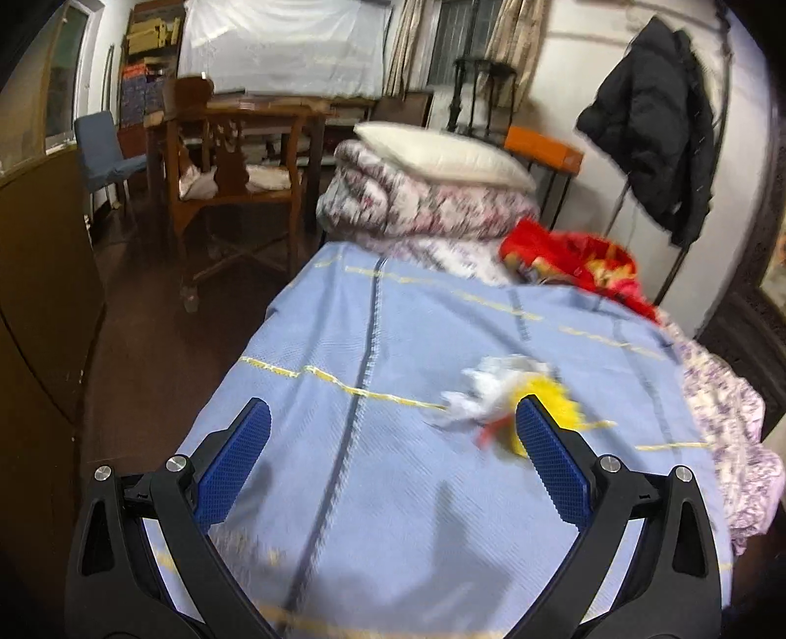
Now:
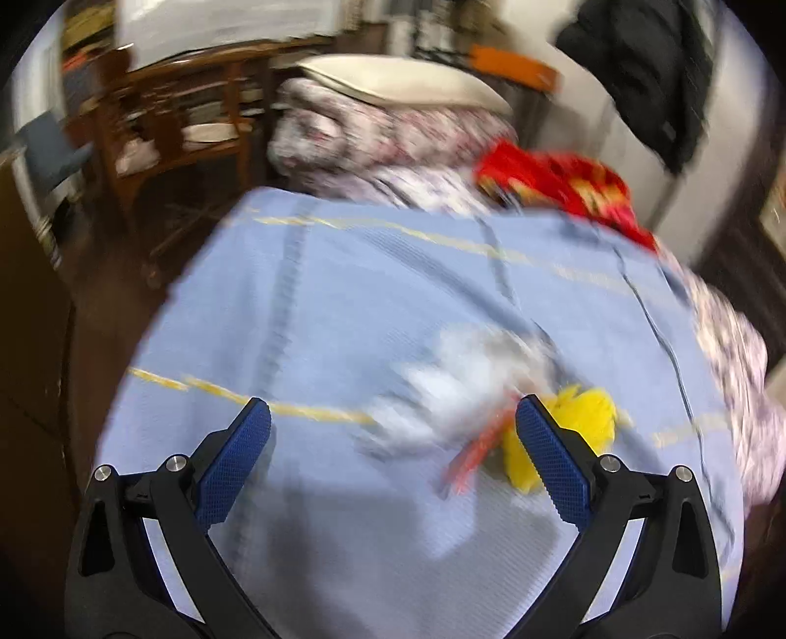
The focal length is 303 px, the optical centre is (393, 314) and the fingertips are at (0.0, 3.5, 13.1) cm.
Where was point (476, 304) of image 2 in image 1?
[502, 343]
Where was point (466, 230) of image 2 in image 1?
[495, 294]
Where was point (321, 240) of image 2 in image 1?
[391, 288]
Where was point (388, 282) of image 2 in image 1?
[442, 323]
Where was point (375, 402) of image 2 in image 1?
[438, 397]
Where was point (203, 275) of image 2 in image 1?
[301, 299]
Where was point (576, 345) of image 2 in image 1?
[575, 377]
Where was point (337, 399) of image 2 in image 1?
[413, 393]
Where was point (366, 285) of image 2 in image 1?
[427, 323]
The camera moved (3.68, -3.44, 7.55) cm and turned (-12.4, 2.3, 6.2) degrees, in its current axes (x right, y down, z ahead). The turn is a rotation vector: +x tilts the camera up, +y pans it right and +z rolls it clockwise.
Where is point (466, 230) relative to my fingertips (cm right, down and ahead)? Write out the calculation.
Same point in image 1: (495, 294)
Lens distortion: too large to triangulate
Depth ≈ 25.3 cm
Right of the camera ≈ 6.4 cm
Down from the camera ≈ -7.4 cm
Offset = (right, down, depth) - fingertips = (6.4, -7.4, 25.3) - (0.0, 3.5, 13.1) = (6.4, -10.9, 12.2) cm
Is that point where the fingertips would close? no
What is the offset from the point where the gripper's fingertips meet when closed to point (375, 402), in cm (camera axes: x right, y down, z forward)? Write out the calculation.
Same point in image 1: (438, 397)
Lens distortion: small
With the camera's turn undone = (438, 397) rotated by (12.4, -2.3, -6.2) degrees = (429, 325)
Parallax in y = 325 - 402 = -77 px
Pixels from centre = 325 - 314 = 11 px
Depth = (focal length · move down - pixels from centre · move ahead) / parallax = (303 · (-3.44) - 11 · 7.55) / (-77) = (-1042.32 - 83.05) / (-77) = -1125.37 / (-77) = 14.6 cm
Right of the camera = (x - centre x) · depth / focal length = (375 - 393) · 14.6 / 303 = -0.9 cm
Down from the camera = (y - centre y) · depth / focal length = (402 - 314) · 14.6 / 303 = 4.2 cm
Offset = (right, down, depth) - fingertips = (-0.9, 4.2, 14.6) - (0.0, 3.5, 13.1) = (-0.9, 0.7, 1.5) cm
Is that point where the fingertips would close? maybe
